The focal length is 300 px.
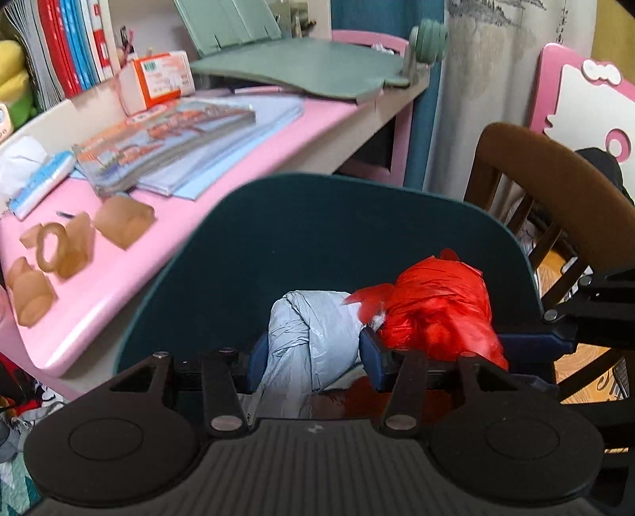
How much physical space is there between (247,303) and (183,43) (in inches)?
29.85

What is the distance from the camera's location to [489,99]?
75.7cm

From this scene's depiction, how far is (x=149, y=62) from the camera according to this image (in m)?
0.339

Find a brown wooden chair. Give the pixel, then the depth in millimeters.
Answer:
(556, 187), 233 millimeters

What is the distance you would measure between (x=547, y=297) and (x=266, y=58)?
602 mm

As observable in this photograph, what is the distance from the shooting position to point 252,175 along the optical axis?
0.236m

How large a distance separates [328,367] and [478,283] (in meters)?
0.083

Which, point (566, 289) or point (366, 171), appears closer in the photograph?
point (566, 289)

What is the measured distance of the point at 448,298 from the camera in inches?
4.95

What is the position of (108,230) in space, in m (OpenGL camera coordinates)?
(-0.146, 0.023, -0.174)

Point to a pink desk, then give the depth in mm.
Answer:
(131, 278), 164 mm

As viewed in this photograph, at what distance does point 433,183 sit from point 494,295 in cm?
105.6

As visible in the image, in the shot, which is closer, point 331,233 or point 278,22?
point 331,233

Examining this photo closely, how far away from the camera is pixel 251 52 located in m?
0.510

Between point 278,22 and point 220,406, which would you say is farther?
point 278,22

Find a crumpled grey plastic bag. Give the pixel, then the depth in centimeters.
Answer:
[314, 337], 13.4 centimeters

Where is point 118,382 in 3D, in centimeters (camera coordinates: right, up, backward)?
(-5.7, -3.5, -6.8)

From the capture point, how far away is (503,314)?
179 mm

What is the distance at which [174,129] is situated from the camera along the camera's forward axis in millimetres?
271

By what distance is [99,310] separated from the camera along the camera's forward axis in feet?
0.480
